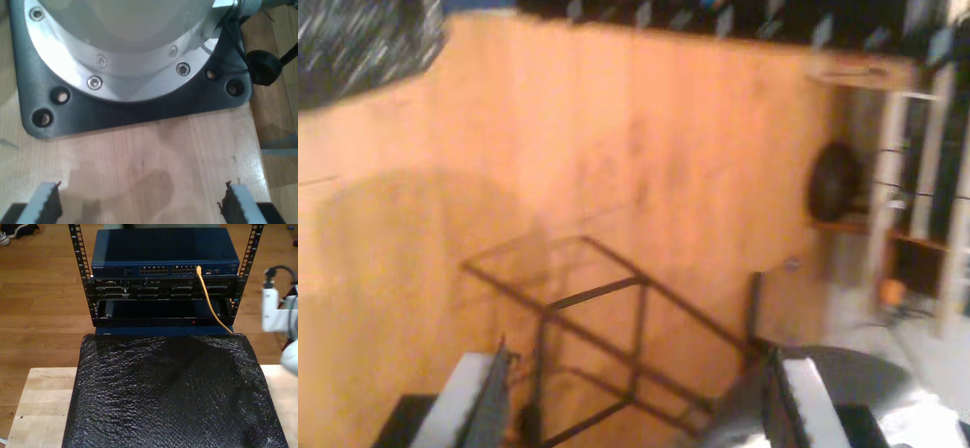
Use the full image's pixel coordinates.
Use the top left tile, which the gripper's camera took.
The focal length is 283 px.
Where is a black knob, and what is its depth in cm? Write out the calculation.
Location: (264, 68)
Edges: (262, 50), (269, 85)
Apparent size = √((269 − 262)² + (85 − 50)²) = 36 px
True size ≈ 2.4 cm
Distance from the camera = focal length × true size ÷ apparent size = 283 × 2.4 ÷ 36 = 18.9 cm
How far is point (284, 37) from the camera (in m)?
1.075
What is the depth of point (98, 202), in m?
0.176
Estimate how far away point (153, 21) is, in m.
0.080
